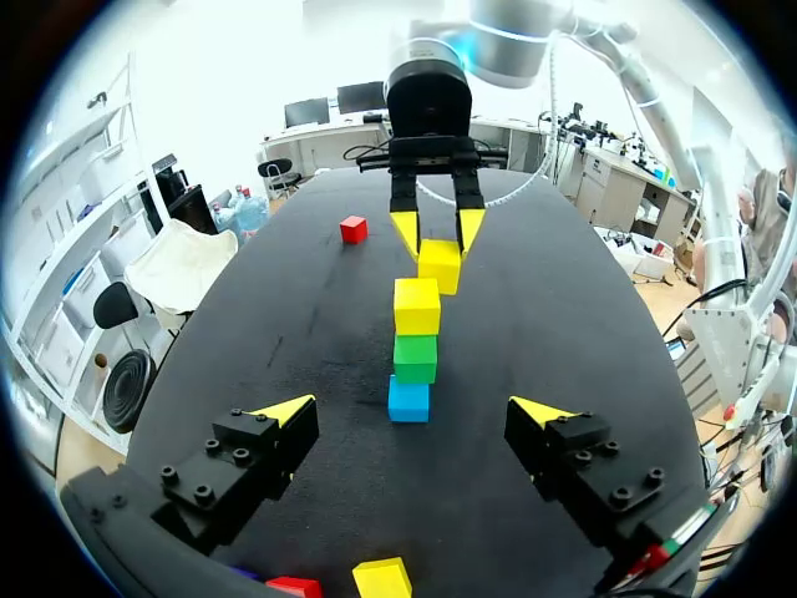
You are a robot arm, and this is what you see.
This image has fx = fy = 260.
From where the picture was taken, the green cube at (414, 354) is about 18.4 cm away.
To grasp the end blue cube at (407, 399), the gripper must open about 3.0 cm.
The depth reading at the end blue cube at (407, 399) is 18.8 cm.
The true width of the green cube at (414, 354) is 3.0 cm.
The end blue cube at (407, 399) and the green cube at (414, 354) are 3.6 cm apart.
